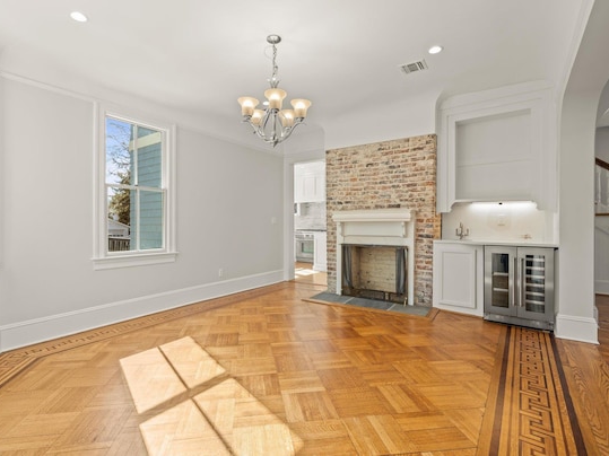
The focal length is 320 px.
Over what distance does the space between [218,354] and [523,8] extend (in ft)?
12.5

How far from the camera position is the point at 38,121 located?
3097 mm

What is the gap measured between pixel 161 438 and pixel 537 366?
2892mm

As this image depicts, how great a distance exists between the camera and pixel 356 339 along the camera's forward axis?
3.30 meters

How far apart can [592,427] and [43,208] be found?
4666 millimetres

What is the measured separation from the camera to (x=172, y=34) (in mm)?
2782

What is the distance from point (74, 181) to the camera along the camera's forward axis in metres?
3.36

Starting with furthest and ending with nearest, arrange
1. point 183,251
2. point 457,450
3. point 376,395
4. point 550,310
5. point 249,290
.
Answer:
1. point 249,290
2. point 183,251
3. point 550,310
4. point 376,395
5. point 457,450

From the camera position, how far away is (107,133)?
3.76 meters

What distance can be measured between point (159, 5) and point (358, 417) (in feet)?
10.6

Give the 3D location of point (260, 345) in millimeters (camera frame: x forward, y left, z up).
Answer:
(3090, 430, -1139)

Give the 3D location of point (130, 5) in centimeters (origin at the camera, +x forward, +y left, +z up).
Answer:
(239, 132, 170)

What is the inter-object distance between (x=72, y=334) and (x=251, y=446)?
2708mm

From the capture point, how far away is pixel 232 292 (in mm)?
5294

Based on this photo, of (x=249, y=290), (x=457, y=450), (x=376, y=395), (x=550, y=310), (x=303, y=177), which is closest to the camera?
(x=457, y=450)

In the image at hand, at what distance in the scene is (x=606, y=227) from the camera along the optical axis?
538 cm

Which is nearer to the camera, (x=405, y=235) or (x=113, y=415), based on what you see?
(x=113, y=415)

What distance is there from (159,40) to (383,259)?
12.9 feet

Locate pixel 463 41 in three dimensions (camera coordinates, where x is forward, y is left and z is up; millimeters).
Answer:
(3075, -1482, 1747)

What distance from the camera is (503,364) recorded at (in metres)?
2.78

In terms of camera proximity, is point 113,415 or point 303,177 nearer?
point 113,415

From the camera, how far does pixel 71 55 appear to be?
3033 millimetres

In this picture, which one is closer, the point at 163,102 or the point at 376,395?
the point at 376,395
